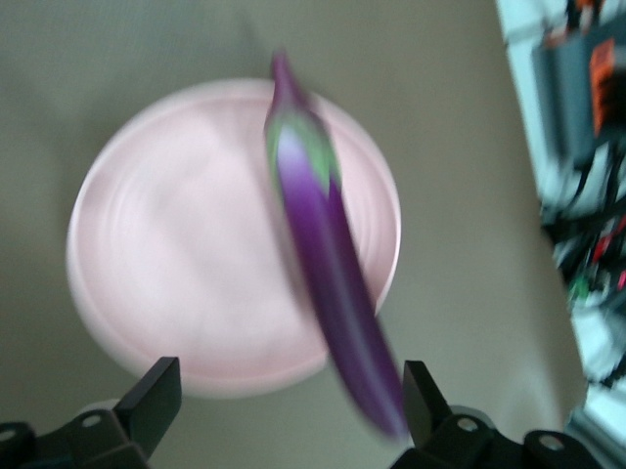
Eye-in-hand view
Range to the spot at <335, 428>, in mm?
347 millimetres
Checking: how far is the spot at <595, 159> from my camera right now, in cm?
31.3 centimetres
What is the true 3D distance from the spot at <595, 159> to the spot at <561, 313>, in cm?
15.7 centimetres
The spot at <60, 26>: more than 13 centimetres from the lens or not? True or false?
true
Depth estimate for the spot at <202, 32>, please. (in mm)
206 millimetres
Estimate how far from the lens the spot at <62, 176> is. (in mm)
211 millimetres
